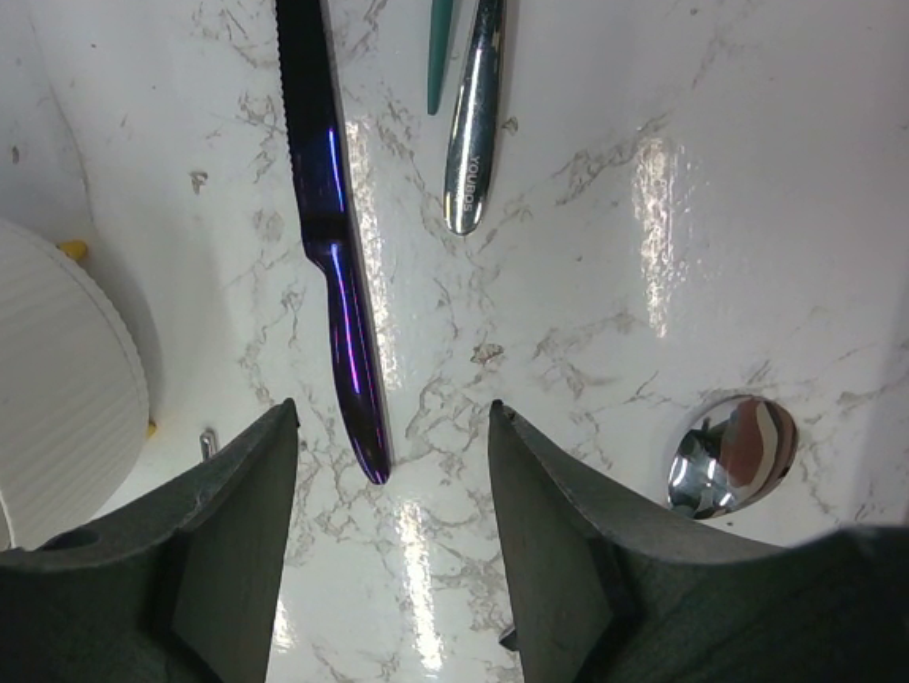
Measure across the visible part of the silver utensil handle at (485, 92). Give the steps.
Actual span ≈ 1.3 cm
Edges: (460, 89), (500, 95)
Span in pixels = √((500 - 460)² + (95 - 89)²) = 40 px
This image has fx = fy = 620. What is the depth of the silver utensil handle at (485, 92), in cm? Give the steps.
Depth = focal length · actual span / span in pixels = 620 · 1.3 / 40 = 20.1 cm
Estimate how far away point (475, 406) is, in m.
0.244
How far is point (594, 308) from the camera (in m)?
0.215
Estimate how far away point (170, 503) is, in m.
0.088
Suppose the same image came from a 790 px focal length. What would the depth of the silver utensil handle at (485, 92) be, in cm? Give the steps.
Depth = focal length · actual span / span in pixels = 790 · 1.3 / 40 = 25.7 cm
